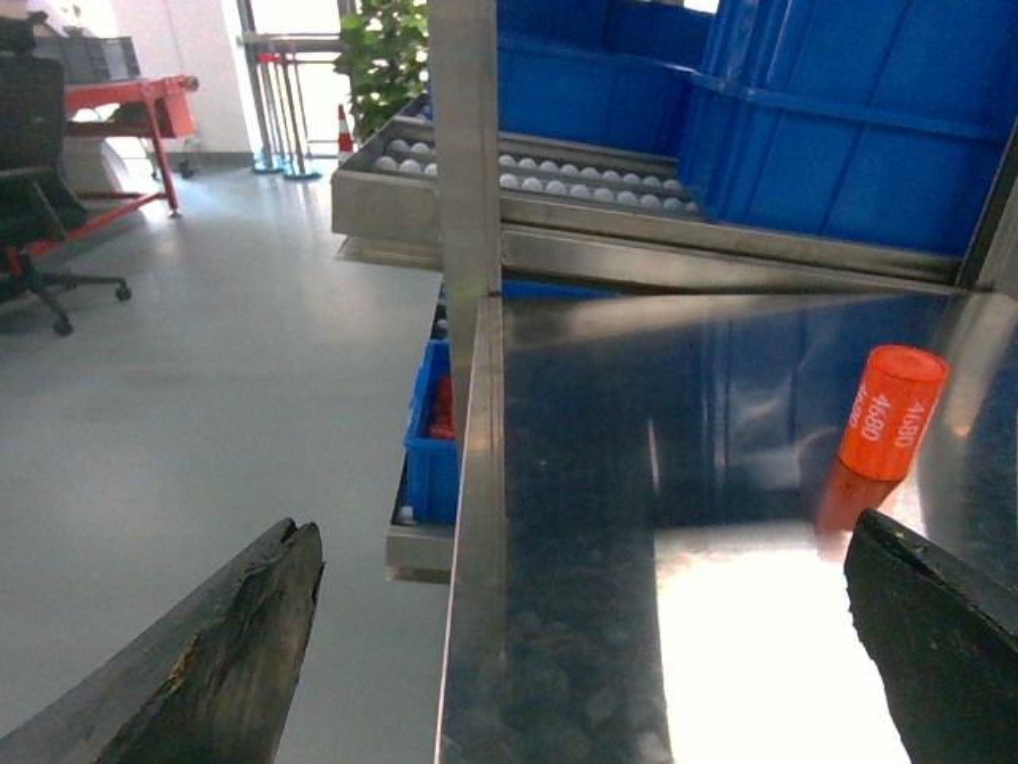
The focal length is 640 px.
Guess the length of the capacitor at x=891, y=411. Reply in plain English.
The span of the capacitor at x=891, y=411 along its longest direction is 9.3 centimetres.
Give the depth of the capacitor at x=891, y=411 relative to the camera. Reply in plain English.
The camera sees the capacitor at x=891, y=411 at a depth of 41.4 centimetres.
